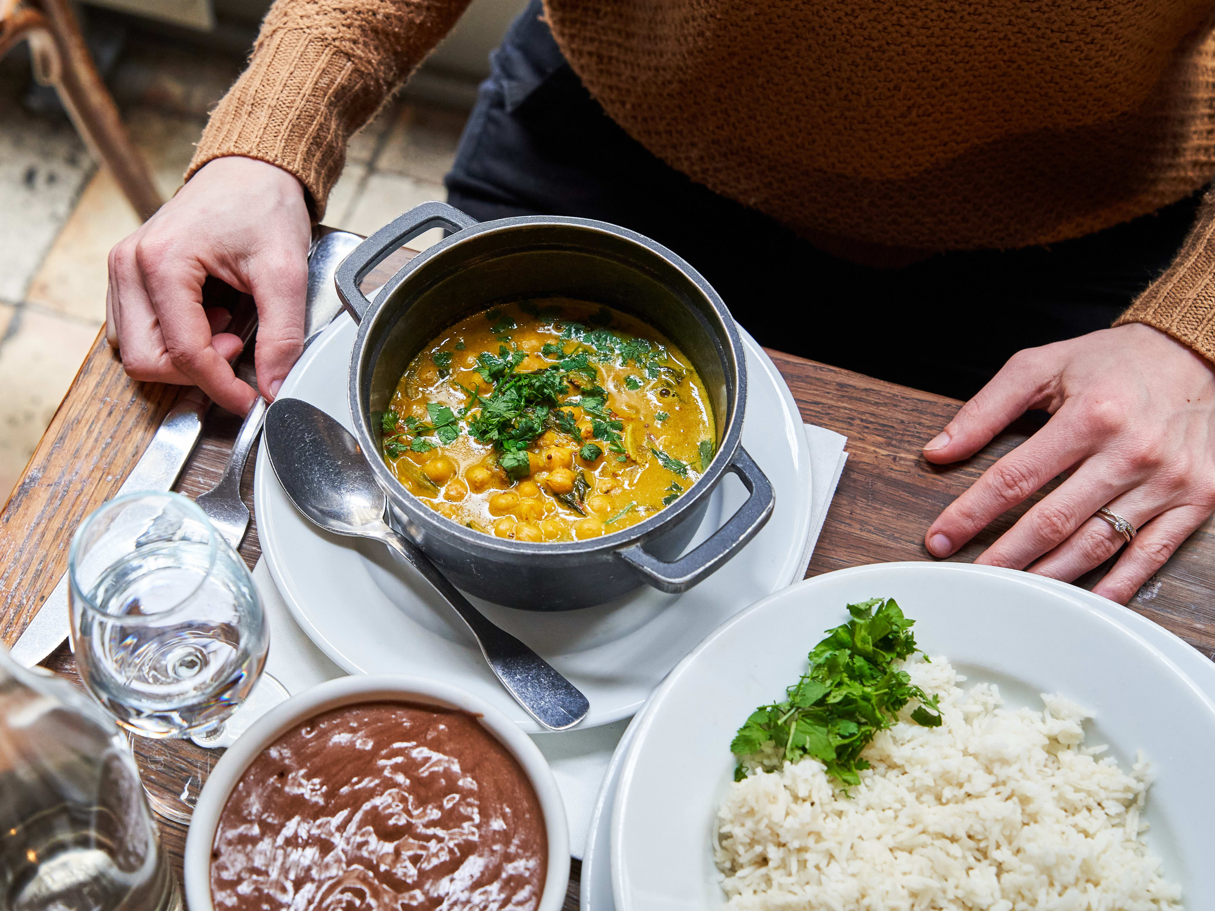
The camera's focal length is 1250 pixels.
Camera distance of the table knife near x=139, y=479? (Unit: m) About 0.582 m.
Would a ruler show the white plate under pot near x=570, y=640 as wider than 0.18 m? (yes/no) Yes.
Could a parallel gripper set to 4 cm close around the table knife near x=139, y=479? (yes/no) Yes.
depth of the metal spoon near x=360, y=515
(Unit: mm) About 558 mm.
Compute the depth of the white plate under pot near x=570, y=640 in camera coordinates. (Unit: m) About 0.553 m.
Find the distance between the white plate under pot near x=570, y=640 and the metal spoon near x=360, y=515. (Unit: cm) About 10.9 cm.
